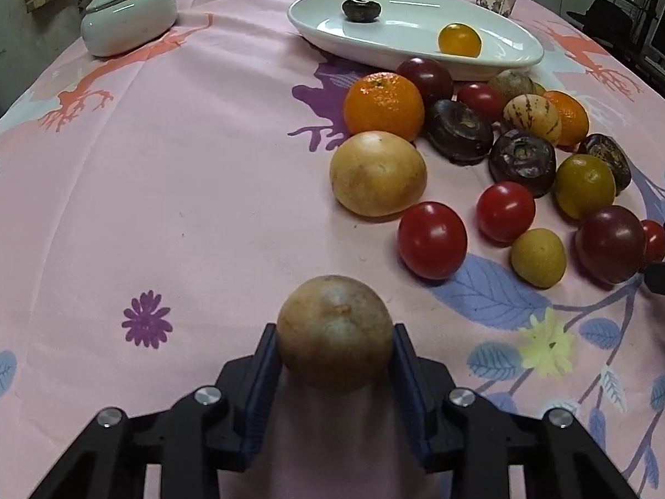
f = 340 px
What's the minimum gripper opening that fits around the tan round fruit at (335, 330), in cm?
~3.6 cm
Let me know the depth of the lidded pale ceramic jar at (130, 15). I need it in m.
~0.284 m
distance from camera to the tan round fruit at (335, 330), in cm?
~9.7 cm
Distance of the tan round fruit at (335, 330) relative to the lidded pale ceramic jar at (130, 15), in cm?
~43.2 cm
